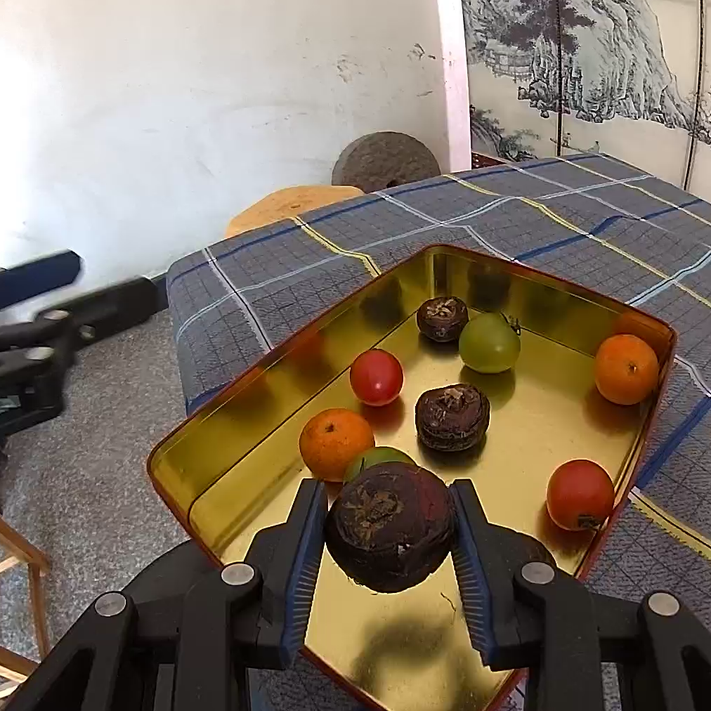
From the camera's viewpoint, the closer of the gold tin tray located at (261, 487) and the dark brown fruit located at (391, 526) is the dark brown fruit.
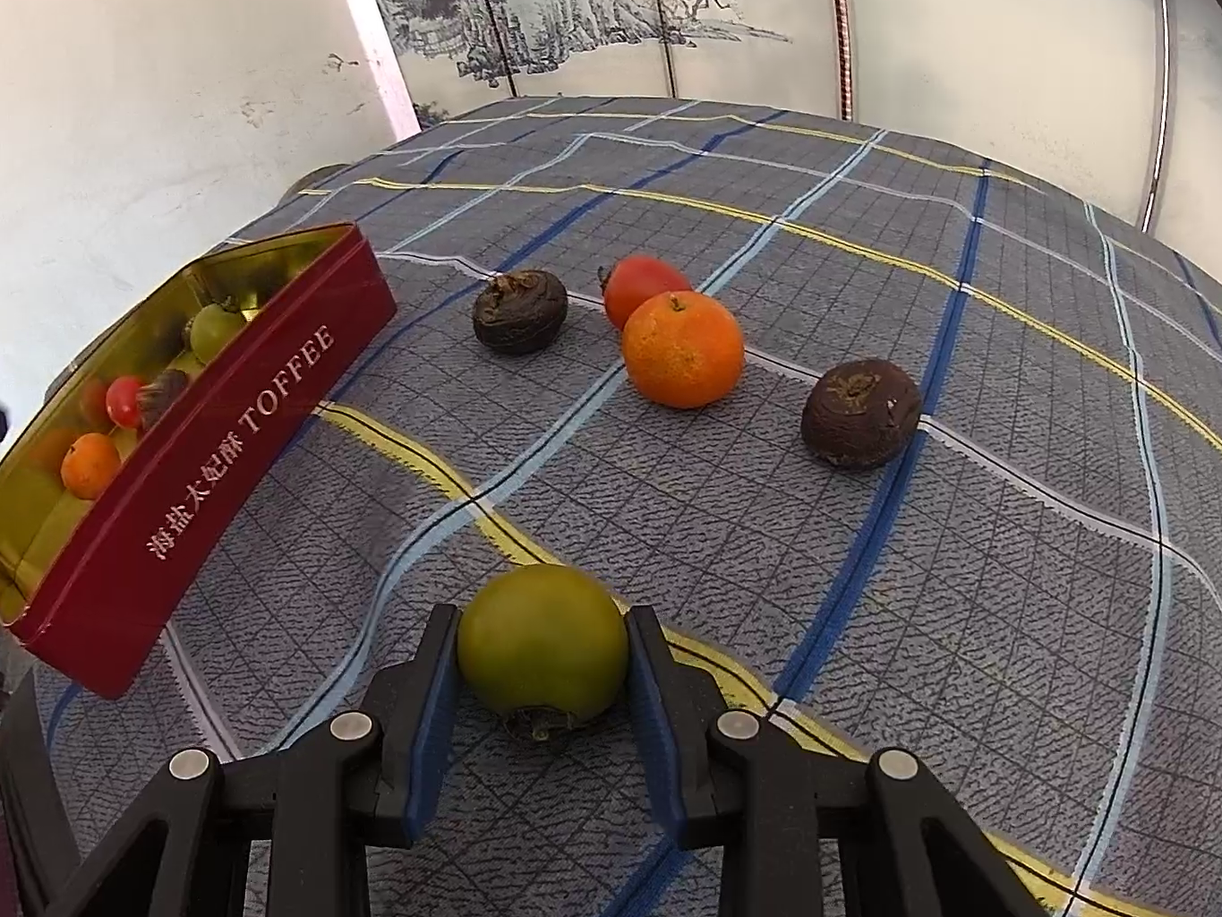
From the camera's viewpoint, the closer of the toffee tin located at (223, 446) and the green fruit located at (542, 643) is the green fruit.
